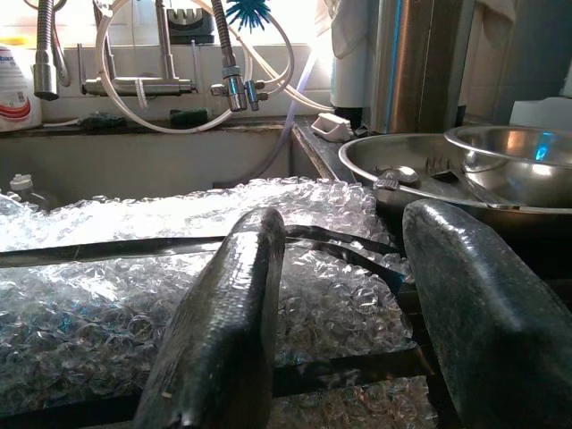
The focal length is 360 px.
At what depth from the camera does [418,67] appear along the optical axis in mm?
404

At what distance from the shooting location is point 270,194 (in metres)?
0.21

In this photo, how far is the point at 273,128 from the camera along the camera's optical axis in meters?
0.60

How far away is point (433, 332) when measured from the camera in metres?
0.08

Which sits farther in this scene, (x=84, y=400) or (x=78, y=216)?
(x=78, y=216)

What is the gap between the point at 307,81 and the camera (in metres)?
0.62

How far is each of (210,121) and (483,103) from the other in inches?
18.49

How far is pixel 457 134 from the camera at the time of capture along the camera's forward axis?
27.2 centimetres

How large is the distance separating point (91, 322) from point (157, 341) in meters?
0.03

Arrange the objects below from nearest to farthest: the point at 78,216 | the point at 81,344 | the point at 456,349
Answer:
the point at 456,349 → the point at 81,344 → the point at 78,216

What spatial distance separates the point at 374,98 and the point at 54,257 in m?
0.38

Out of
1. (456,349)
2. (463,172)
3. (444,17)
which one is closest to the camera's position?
(456,349)

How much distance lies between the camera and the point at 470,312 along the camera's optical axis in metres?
0.06

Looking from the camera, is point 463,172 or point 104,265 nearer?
point 104,265

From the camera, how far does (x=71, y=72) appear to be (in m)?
0.61

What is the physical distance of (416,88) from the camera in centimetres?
41.1

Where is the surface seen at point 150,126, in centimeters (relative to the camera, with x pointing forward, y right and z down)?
(56.6, -21.5, -12.7)

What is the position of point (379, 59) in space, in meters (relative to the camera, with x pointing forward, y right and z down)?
(0.419, 0.109, -0.173)

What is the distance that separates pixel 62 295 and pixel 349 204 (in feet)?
0.48

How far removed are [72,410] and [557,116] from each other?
24.75 inches

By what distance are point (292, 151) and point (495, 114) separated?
365mm

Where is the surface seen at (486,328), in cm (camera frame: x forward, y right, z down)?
(5.9, 3.3, 2.0)

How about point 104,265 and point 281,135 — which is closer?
point 104,265
